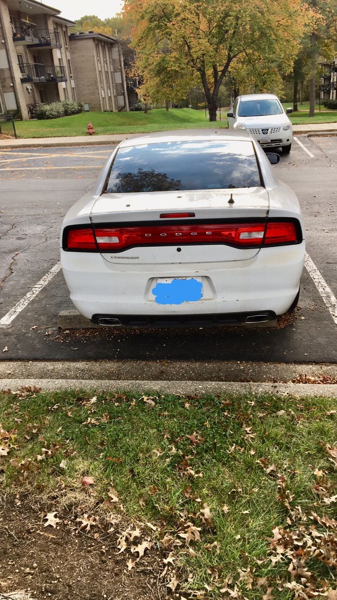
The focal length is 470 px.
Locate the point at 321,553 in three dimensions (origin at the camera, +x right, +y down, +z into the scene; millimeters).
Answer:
(691, 1146, 2127)

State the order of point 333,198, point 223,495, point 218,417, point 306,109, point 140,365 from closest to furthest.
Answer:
point 223,495, point 218,417, point 140,365, point 333,198, point 306,109

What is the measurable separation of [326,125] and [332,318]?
1840 cm

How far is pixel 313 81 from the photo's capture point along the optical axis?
1635 inches

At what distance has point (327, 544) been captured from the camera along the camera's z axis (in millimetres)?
2156

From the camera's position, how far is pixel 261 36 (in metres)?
27.7

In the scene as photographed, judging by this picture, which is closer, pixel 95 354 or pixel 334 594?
pixel 334 594

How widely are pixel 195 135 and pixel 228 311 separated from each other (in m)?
2.18

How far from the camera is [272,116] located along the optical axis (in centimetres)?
1445

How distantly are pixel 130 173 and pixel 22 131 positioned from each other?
28119mm

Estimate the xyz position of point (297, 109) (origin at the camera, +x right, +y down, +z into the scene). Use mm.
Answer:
(16283, -24013, 59531)

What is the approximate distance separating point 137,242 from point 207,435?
136 cm

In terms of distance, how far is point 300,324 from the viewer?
430 centimetres

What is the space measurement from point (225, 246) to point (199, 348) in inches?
45.0

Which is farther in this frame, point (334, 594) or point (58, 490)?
point (58, 490)

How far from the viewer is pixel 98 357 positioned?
3.96m

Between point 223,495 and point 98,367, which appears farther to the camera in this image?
point 98,367

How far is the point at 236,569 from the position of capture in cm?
207

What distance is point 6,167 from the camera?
1545 centimetres

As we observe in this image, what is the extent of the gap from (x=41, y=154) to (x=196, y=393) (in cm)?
1659

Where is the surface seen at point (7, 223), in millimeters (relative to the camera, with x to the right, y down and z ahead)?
(-2866, -1359, 8398)

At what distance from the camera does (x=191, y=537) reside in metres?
2.22

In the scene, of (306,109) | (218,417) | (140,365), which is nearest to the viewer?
(218,417)
